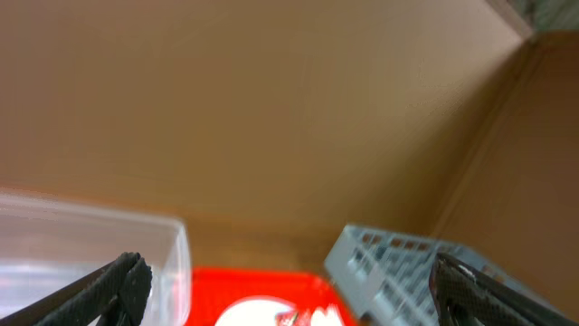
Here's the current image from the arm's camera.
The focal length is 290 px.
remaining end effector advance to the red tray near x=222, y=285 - 27.4 cm
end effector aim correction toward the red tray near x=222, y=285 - 11.2 cm left; 32.0 cm down
